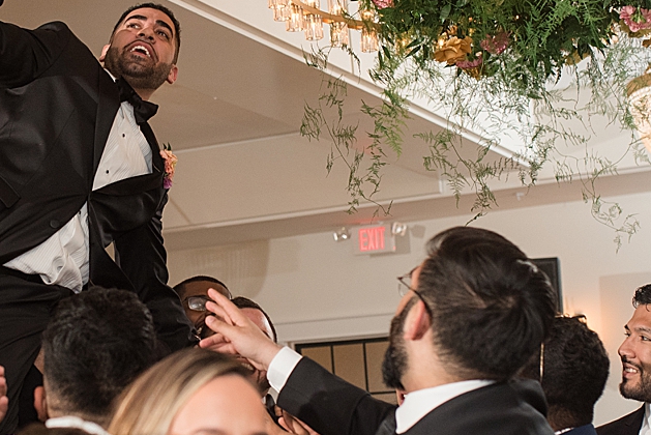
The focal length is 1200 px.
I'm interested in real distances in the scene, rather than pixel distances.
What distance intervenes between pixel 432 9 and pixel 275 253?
29.2ft

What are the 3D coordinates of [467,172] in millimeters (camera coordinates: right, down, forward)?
(1227, -396, 10833)

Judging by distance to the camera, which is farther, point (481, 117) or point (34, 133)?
point (481, 117)

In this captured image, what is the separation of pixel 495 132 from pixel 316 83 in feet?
8.81

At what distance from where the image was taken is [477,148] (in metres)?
9.70

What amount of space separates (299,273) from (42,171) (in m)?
9.16

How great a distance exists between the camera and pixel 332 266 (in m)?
12.5

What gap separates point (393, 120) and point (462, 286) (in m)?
2.21

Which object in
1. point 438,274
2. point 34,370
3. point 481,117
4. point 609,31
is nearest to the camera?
point 438,274

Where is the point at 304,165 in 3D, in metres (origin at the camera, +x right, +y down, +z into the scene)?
(-0.20, -0.48, 11.18)

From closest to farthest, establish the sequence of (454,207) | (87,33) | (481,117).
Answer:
(87,33) < (481,117) < (454,207)

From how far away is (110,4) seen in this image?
5.29 metres

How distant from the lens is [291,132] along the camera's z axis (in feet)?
36.0

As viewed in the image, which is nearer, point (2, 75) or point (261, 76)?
point (2, 75)

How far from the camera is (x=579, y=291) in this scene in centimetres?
1175

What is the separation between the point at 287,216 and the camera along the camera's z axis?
37.3ft

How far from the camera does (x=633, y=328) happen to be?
4.35m

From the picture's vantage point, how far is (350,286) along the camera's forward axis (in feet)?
40.8

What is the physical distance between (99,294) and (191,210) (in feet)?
29.7

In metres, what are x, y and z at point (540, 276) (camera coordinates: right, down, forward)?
(0.43, 0.12, 2.49)

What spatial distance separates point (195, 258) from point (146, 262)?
29.7ft

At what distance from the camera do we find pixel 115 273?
3757 millimetres
